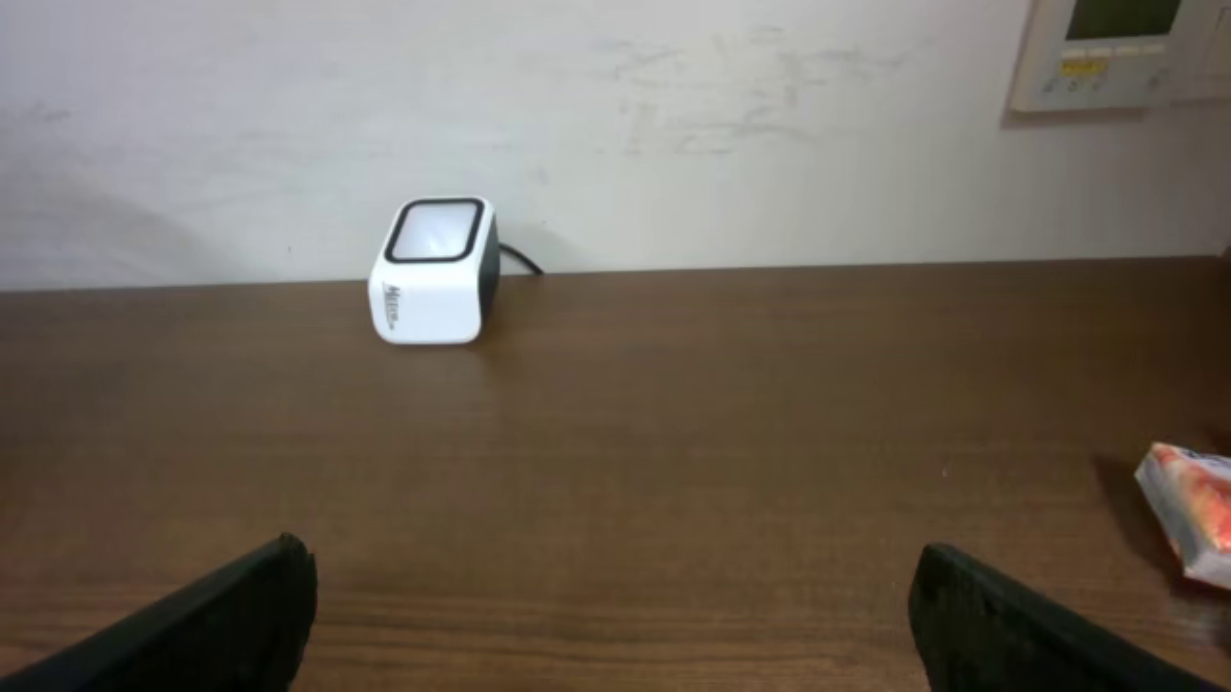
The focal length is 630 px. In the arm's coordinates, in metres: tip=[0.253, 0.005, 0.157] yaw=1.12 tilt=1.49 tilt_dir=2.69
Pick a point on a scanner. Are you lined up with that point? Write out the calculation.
Scanner: at (433, 270)
Spot straight below the gripper: below the picture
Gap right in the picture ≈ -0.147 m
Gap up in the picture ≈ 0.391 m
Picture right, in the arm's axes = (cos(yaw), sin(yaw)) = (cos(1.12), sin(1.12)) = (0.436, 0.900)
Picture up, in the arm's axes = (-sin(yaw), cos(yaw)) = (-0.900, 0.436)
Move = gap right · picture right + gap up · picture up = -0.147 · (0.436, 0.900) + 0.391 · (-0.900, 0.436) = (-0.416, 0.038) m
New position = tip + move = (0.253, 0.005) + (-0.416, 0.038) = (-0.163, 0.043) m
Distance to move = √((-0.416)² + 0.038²) = 0.418 m
Lined up (within 0.02 m)? 0.418 ≥ 0.02, so no
